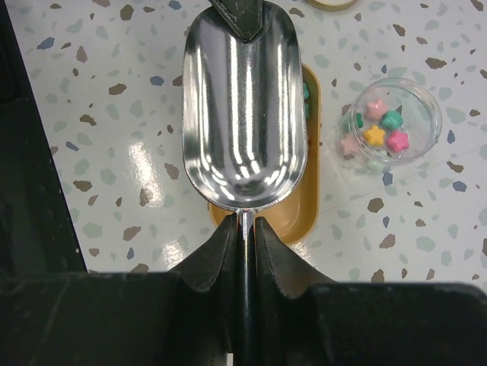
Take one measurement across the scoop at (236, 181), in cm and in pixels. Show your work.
Physical span ≈ 4.8 cm
Edges: (193, 185), (300, 177)
Span in the image = √((300 - 193)² + (185 - 177)²) = 107 px
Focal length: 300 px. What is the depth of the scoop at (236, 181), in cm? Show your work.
Depth = focal length · physical span / span in the image = 300 · 4.8 / 107 = 13.5 cm
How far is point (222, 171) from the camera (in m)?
0.134
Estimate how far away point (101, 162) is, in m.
0.323
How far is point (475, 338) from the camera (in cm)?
3.0
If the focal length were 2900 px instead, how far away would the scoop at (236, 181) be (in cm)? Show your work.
Depth = focal length · physical span / span in the image = 2900 · 4.8 / 107 = 130.1 cm
